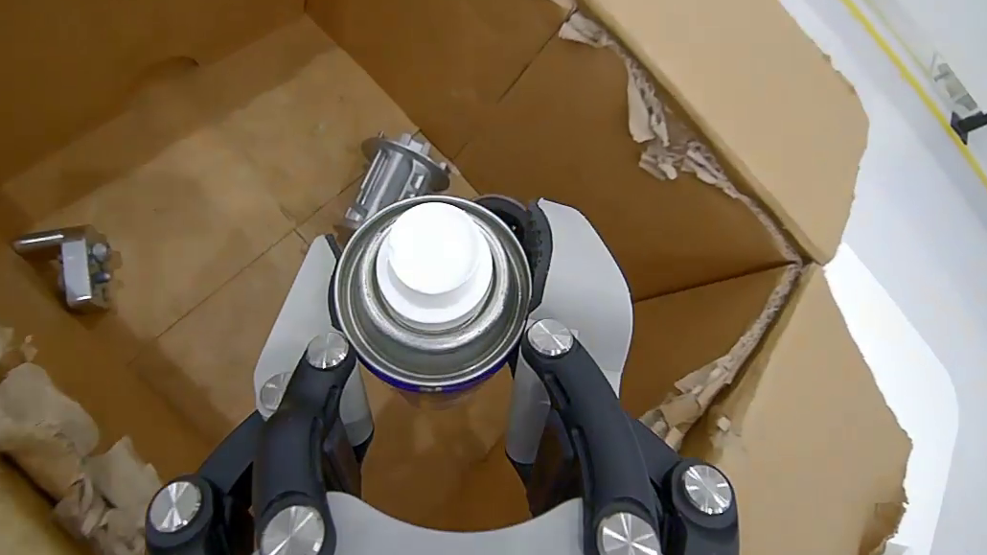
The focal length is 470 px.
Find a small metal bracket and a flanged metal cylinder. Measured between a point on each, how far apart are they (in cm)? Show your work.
Small metal bracket: at (75, 265), depth ~ 21.6 cm
Flanged metal cylinder: at (395, 178), depth ~ 25.8 cm
Gap across the image ~ 14.4 cm
Depth gap = 25.8 - 21.6 = 4.2 cm
Total distance = sqrt(gap across the image**2 + depth gap**2) = sqrt(14.4**2 + 4.2**2) = 15.0 cm
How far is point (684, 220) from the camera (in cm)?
22.2
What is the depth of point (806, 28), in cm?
186.2
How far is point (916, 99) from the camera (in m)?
2.06
